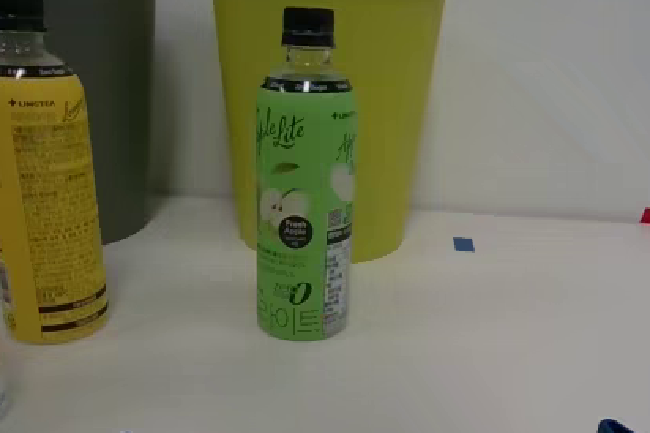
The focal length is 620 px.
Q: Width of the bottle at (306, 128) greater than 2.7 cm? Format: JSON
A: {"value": true}
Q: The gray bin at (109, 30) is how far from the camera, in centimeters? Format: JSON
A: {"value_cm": 48.8}
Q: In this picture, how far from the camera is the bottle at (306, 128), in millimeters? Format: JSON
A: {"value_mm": 356}
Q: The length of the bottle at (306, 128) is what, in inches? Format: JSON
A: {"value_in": 8.1}
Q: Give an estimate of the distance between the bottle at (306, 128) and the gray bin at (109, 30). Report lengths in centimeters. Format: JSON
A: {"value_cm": 24.1}
